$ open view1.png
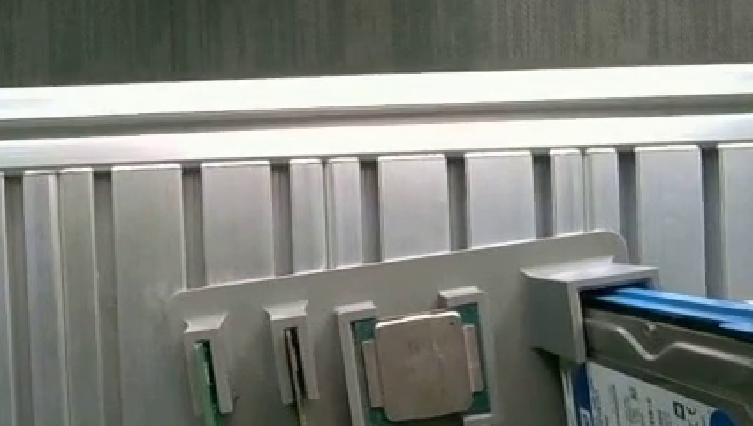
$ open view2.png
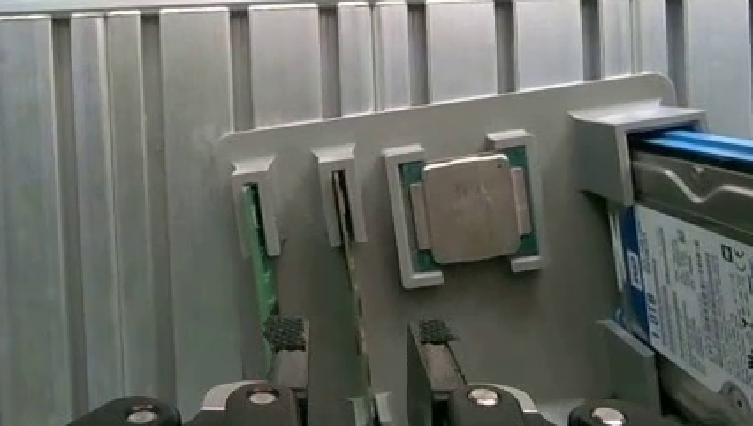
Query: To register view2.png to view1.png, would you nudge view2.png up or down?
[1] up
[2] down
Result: 2
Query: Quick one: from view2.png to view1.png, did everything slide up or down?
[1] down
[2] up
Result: 1
